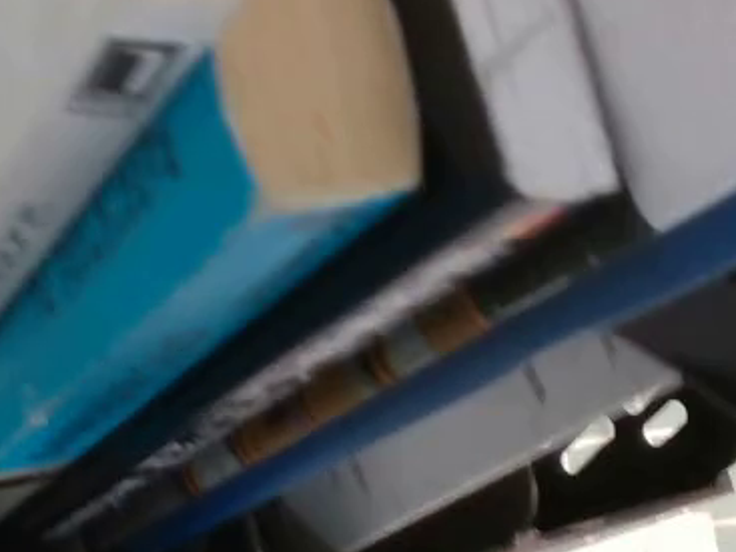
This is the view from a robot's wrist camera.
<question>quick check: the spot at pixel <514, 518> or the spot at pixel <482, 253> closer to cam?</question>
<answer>the spot at pixel <482, 253></answer>
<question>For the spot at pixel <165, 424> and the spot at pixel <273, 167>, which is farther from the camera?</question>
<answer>the spot at pixel <165, 424></answer>
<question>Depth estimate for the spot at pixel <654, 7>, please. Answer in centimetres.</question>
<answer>13.3cm</answer>
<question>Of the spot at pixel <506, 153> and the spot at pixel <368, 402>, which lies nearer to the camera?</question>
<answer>the spot at pixel <506, 153></answer>
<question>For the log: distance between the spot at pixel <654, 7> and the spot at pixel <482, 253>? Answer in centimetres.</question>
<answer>3.2cm</answer>
